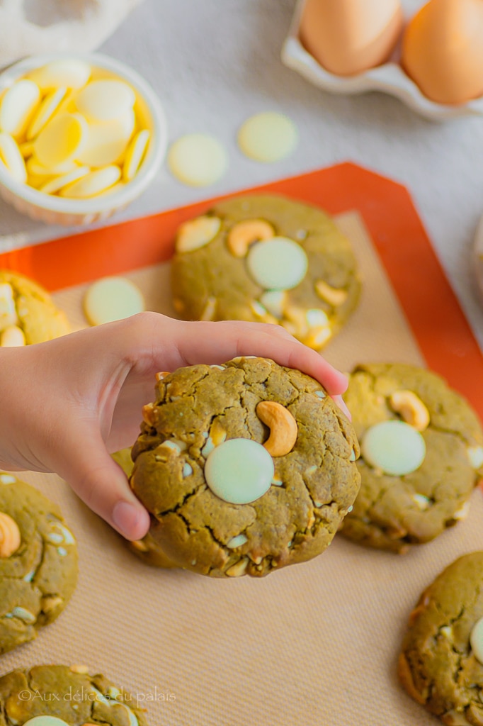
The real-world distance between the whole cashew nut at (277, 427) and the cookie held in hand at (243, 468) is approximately 0.02 meters.
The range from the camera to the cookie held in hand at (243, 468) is 0.39 meters.
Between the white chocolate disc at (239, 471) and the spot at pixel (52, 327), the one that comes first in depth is the white chocolate disc at (239, 471).
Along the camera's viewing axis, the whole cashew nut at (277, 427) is 0.40 meters out.
